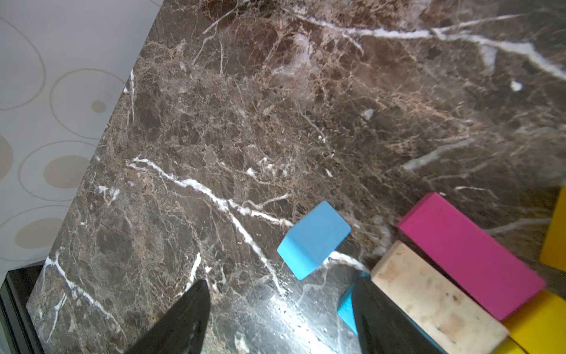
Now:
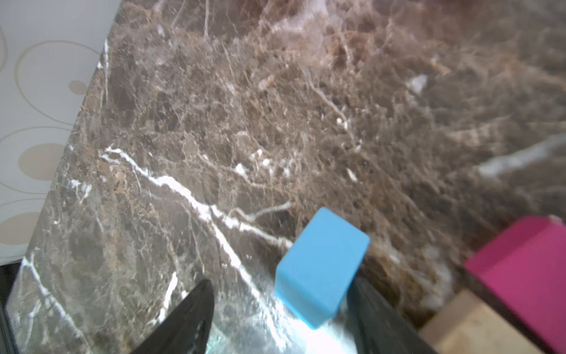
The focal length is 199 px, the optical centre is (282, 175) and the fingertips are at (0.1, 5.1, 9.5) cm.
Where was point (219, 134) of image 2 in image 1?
[233, 146]
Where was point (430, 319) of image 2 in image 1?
[378, 261]
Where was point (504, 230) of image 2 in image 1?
[417, 203]
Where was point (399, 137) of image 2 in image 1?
[357, 148]
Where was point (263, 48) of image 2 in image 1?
[266, 85]
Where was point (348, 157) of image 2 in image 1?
[326, 161]
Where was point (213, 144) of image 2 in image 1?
[229, 154]
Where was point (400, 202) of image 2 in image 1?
[359, 189]
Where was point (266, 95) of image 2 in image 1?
[269, 119]
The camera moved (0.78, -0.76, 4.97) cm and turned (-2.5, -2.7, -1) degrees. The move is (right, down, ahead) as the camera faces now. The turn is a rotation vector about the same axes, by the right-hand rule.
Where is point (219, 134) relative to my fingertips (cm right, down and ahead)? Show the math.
In image 1: (233, 146)
Lens distortion: small
With the camera's turn undone = (233, 146) rotated by (2.5, 2.7, 1) degrees = (243, 137)
Disparity in x = 243 - 219 = 24 px
Pixels from centre = 243 - 282 = -39 px
Depth = (focal length * move right - pixels from centre * move ahead) / disparity = (199 * 0.78 - (-39) * 4.97) / 24 = (155.22 - (-193.83)) / 24 = 349.05 / 24 = 14.5 cm
Right of the camera ≈ -4.6 cm
Down from the camera ≈ -2.8 cm
Offset = (right, down, depth) - fingertips = (-4.6, -2.8, 14.5) - (0.1, 5.1, 9.5) = (-4.7, -7.9, 5.0) cm
Would the fingertips close on that exact spot? no
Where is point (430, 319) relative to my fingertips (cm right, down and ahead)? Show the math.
In image 1: (378, 261)
Lens distortion: small
With the camera's turn undone = (378, 261) rotated by (2.5, 2.7, 1) degrees = (386, 255)
Disparity in y = 255 - 319 = -64 px
Pixels from centre = 255 - 175 = 80 px
Depth = (focal length * move down - pixels from centre * move ahead) / disparity = (199 * (-0.76) - 80 * 4.97) / (-64) = (-151.24 - 397.6) / (-64) = -548.84 / (-64) = 8.6 cm
Right of the camera ≈ 6.4 cm
Down from the camera ≈ 5.8 cm
Offset = (right, down, depth) - fingertips = (6.4, 5.8, 8.6) - (0.1, 5.1, 9.5) = (6.3, 0.7, -0.9) cm
Would the fingertips close on that exact spot? no
